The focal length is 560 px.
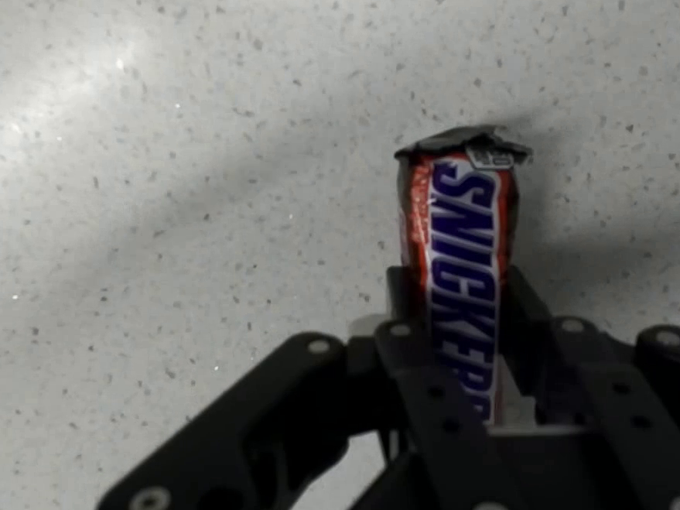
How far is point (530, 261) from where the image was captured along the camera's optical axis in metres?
0.194

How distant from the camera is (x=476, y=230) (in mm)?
144

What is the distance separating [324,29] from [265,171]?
1.94 inches

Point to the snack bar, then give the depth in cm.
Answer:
(462,226), 14.5 cm

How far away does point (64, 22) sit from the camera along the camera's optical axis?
179 mm

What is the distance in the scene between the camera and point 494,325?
14.7 cm

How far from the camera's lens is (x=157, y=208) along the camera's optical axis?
0.197 metres

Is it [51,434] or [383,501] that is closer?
[383,501]

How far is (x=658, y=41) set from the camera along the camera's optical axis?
17.0cm

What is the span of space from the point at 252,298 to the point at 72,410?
88 mm

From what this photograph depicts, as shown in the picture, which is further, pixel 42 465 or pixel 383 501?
pixel 42 465

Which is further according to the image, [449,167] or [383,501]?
[449,167]

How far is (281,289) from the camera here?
0.667 ft

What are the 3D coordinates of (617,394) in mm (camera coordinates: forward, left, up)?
(94, -46, -23)

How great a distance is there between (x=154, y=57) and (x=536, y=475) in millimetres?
163

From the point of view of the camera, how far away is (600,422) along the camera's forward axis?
0.088m

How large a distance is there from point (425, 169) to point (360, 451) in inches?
4.95

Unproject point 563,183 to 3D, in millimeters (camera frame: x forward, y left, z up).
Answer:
(185, -74, 24)
